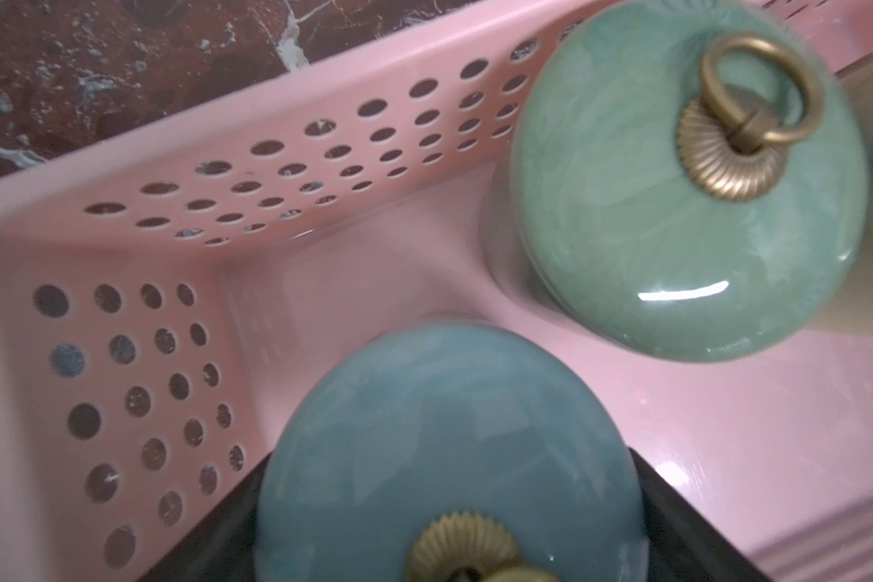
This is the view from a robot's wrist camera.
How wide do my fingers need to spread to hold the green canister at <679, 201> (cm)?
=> 7.8 cm
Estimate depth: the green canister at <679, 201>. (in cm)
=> 7.2 cm
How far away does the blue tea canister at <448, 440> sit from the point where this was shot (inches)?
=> 2.7 in
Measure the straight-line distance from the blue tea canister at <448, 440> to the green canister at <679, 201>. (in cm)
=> 6.2 cm
